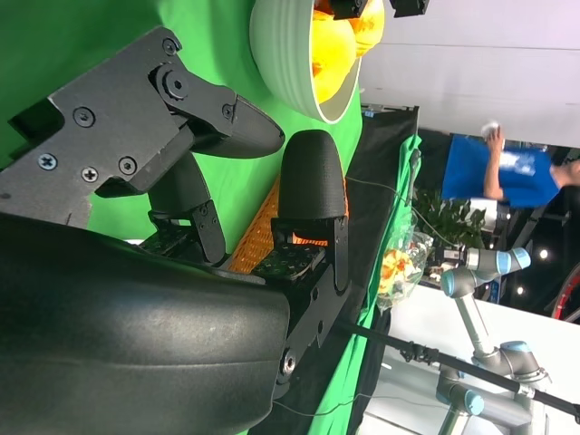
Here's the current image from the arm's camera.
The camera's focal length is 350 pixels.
I want to know how far the surface at column 566, row 99 is from the camera.
Answer:
2.18 m.
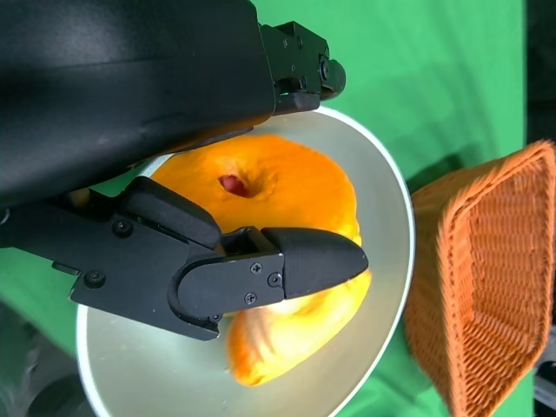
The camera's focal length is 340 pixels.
I want to know how far the surface at column 473, row 301 is from the camera.
Answer:
0.45 m.
